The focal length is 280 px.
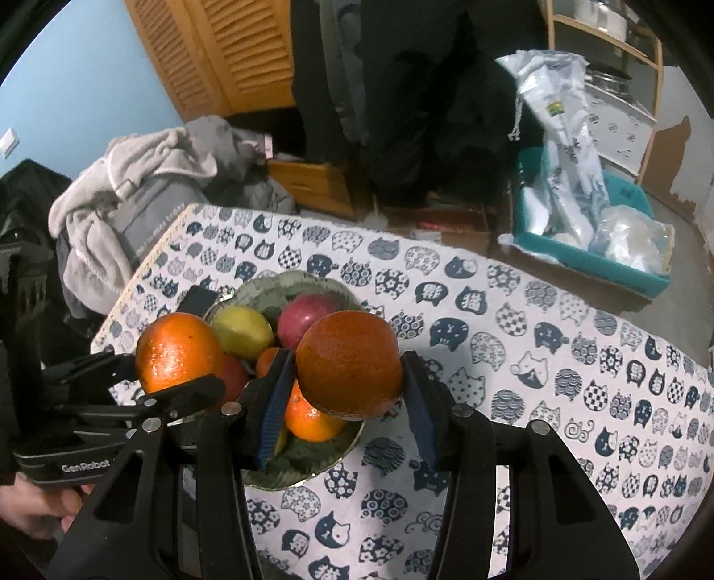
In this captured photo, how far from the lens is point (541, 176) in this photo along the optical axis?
36.1 centimetres

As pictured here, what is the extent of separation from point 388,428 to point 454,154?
51.3 centimetres

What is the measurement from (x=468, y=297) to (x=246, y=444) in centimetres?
26.5

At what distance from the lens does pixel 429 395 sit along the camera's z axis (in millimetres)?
84

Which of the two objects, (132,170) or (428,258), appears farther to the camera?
(132,170)

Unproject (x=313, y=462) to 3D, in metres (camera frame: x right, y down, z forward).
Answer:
(-0.033, 0.176, 0.238)

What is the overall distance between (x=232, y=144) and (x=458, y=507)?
874 mm

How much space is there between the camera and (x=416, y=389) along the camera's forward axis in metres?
0.09

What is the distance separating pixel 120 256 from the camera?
421 mm

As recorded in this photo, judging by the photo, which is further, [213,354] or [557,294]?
[557,294]

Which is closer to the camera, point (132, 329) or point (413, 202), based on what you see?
point (132, 329)

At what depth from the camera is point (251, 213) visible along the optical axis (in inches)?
17.46

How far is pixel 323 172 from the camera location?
2.536 feet

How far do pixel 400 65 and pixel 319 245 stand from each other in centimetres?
31.0

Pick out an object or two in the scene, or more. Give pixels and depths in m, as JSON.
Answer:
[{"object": "darker orange", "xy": [348, 366], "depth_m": 0.097}, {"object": "cat-print tablecloth", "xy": [558, 357], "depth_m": 0.228}]

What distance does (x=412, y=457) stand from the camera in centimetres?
20.4

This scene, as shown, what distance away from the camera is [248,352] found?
0.29 m

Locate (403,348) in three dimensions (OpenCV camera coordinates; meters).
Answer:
(0.060, 0.062, 0.278)
